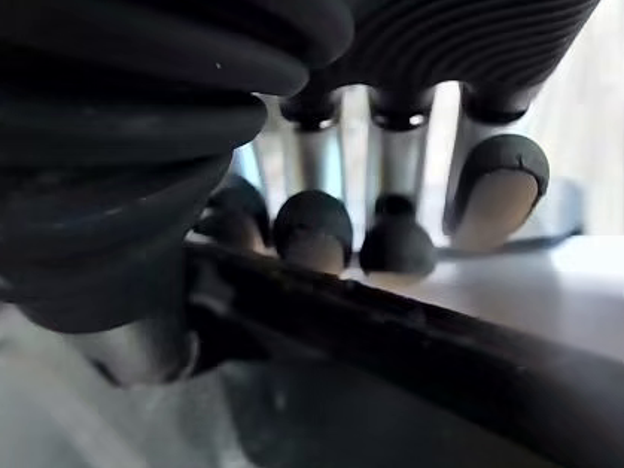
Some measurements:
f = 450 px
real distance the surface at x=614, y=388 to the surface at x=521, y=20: 5 centimeters
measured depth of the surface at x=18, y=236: 5 centimeters
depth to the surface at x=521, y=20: 6 centimeters
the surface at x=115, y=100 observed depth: 5 centimeters
